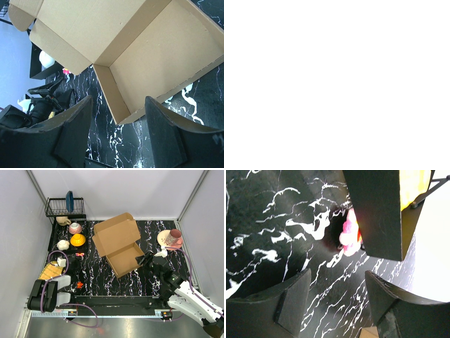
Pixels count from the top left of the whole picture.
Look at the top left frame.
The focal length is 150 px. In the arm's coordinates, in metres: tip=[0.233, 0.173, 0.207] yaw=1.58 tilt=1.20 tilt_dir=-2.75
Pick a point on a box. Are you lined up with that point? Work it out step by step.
Box: pixel (148, 45)
Where the gripper would land if it went straight down: (186, 101)
Offset right in the image ≈ -0.075 m
Offset up in the image ≈ 0.137 m
Image right, in the arm's axes = (cos(yaw), sin(yaw)) = (cos(1.58), sin(1.58)) = (-0.009, 1.000)
Image up, in the arm's axes = (-sin(yaw), cos(yaw)) = (-1.000, -0.009)
Move = offset right × image right + offset up × image up = -0.075 × (-0.009, 1.000) + 0.137 × (-1.000, -0.009) = (-0.136, -0.076) m
New position = tip + move = (0.233, 0.173) + (-0.136, -0.076) = (0.097, 0.097) m
Length of the move = √((-0.136)² + (-0.076)²) = 0.156 m
Lined up (within 0.02 m)? 0.156 ≥ 0.02, so no
